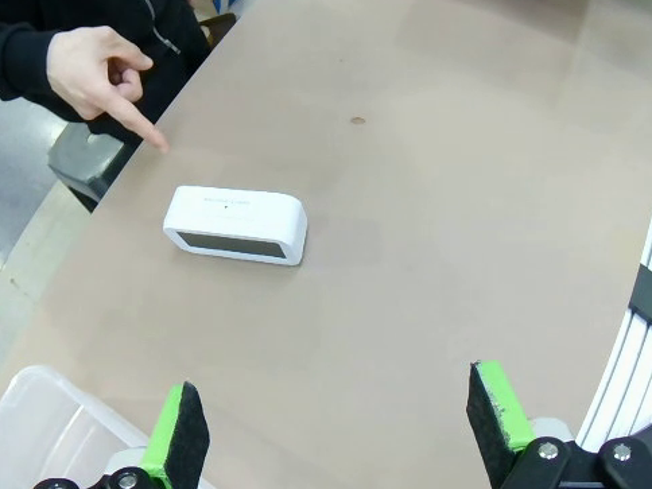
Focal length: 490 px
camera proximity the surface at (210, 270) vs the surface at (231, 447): The surface at (231, 447).
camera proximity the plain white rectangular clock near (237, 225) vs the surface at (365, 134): The plain white rectangular clock near (237, 225).
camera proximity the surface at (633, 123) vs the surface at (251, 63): The surface at (633, 123).
